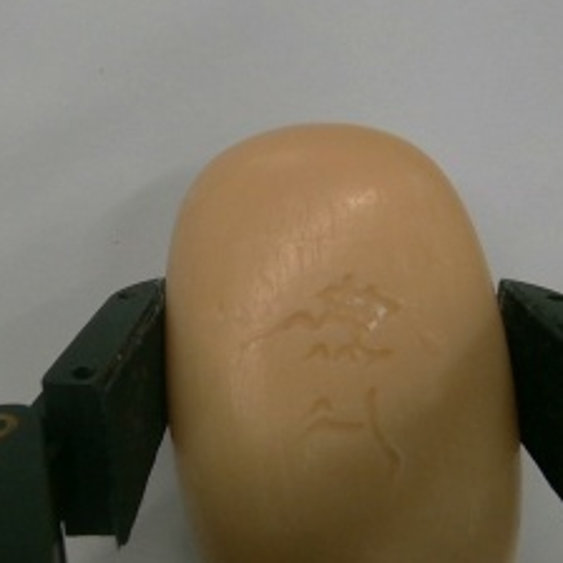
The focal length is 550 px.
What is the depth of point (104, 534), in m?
0.071
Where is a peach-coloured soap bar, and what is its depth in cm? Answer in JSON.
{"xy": [345, 423], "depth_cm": 7.6}
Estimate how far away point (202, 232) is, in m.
0.088
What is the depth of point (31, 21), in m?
0.155
